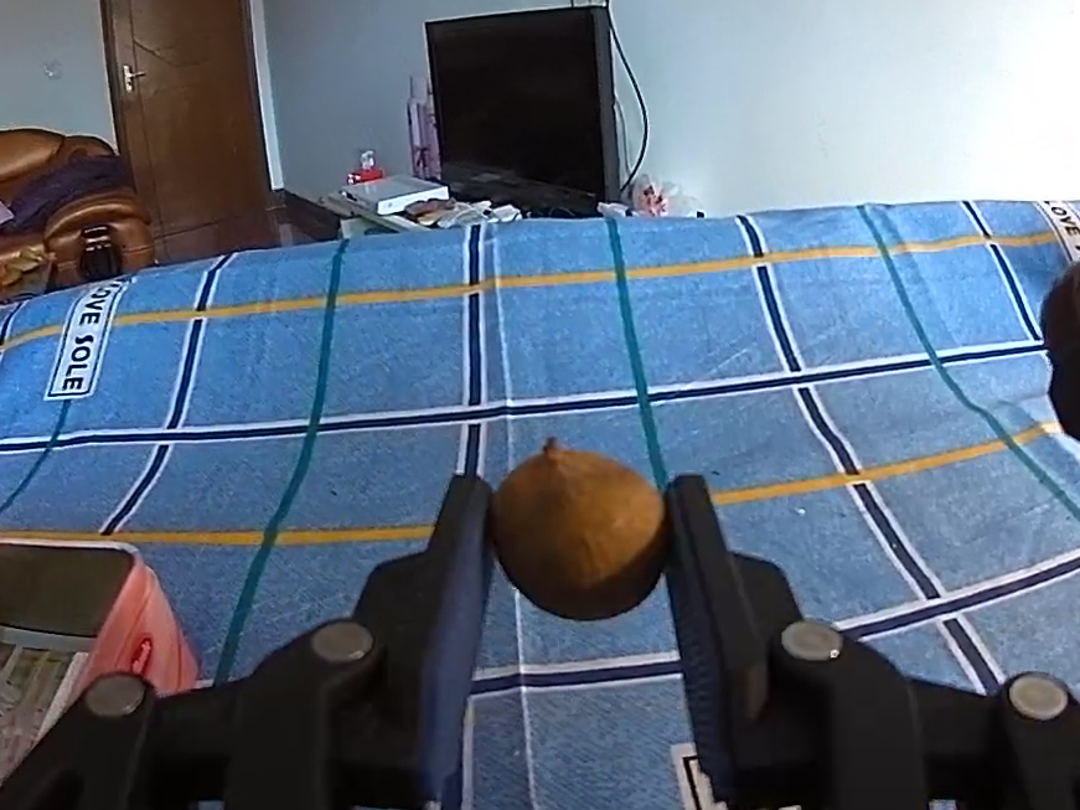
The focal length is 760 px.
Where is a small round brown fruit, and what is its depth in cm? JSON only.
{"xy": [580, 545], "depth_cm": 10.4}
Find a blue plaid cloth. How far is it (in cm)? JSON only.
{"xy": [723, 352], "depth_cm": 37.3}
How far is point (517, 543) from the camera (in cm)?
10.7
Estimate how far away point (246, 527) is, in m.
0.277
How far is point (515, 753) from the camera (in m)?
0.178
